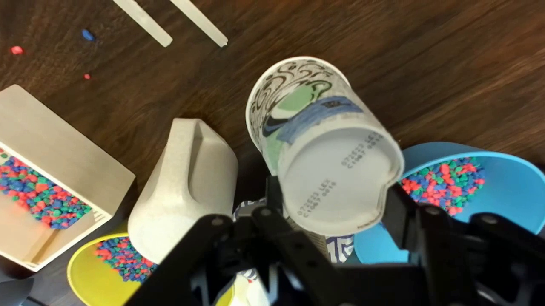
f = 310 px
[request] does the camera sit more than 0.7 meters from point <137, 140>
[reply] no
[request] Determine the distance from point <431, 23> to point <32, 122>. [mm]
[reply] 348 millimeters
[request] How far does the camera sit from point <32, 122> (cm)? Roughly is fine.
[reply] 28 centimeters
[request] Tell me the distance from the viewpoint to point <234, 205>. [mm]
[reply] 364 millimeters
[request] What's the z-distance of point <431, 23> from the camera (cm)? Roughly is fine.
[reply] 25 centimeters
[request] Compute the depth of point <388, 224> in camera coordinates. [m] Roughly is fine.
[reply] 0.15 meters
